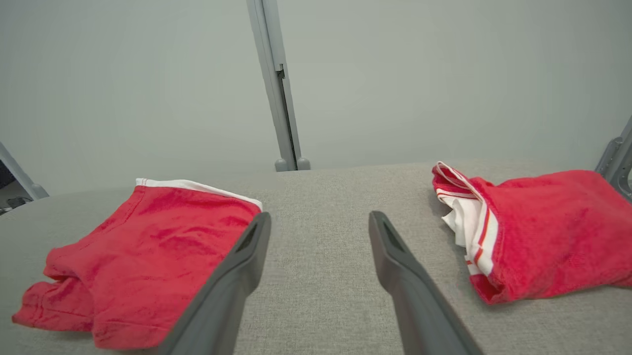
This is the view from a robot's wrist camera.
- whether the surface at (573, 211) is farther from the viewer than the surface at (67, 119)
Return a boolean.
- false
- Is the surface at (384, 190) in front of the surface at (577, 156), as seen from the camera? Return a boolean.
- true
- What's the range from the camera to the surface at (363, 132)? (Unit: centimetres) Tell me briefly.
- Maybe 71.9 centimetres.
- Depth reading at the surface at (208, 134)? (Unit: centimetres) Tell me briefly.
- Roughly 75.1 centimetres.
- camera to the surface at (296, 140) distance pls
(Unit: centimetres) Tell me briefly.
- I'd say 75.0 centimetres.
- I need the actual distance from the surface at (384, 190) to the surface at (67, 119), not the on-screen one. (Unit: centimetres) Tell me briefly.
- About 99.7 centimetres, straight-line.
